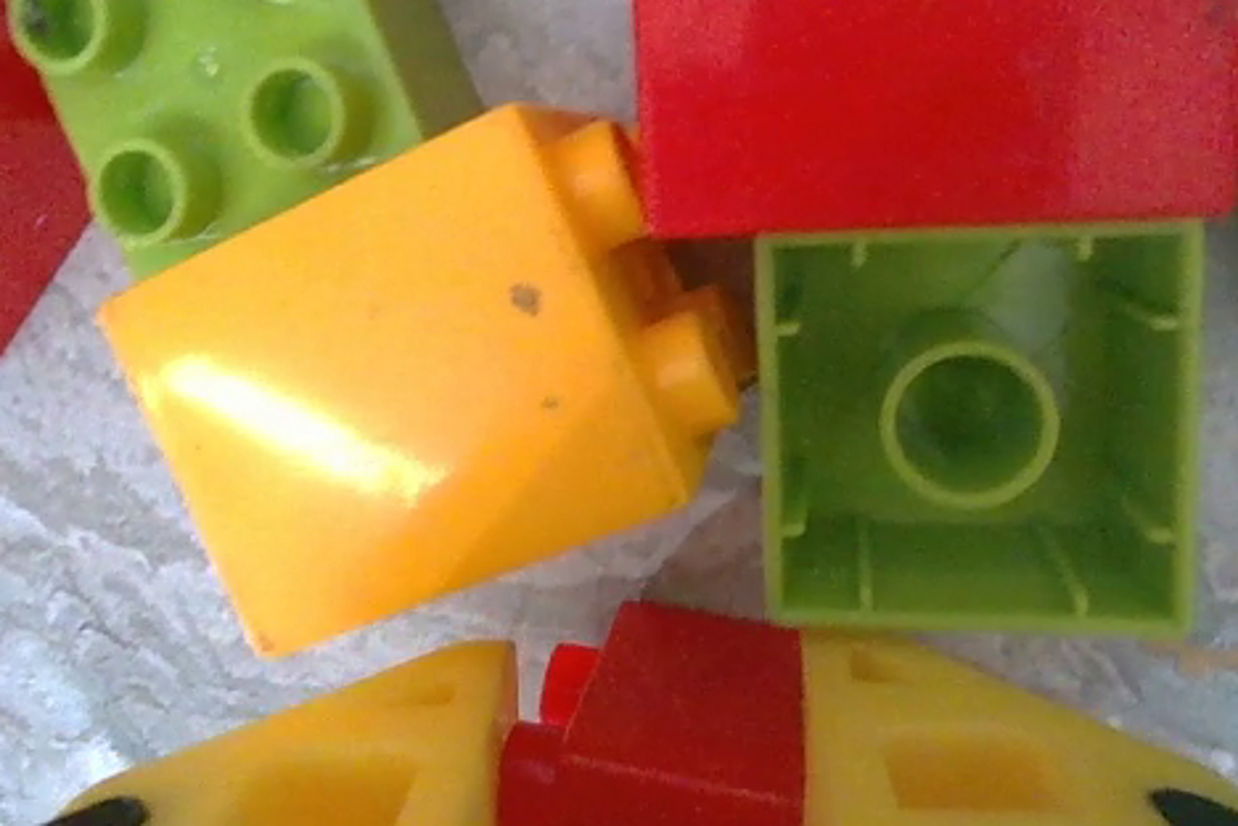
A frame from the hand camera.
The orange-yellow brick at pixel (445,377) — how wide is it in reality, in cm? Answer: roughly 4.3 cm
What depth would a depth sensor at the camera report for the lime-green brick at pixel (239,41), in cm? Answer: roughly 8.7 cm
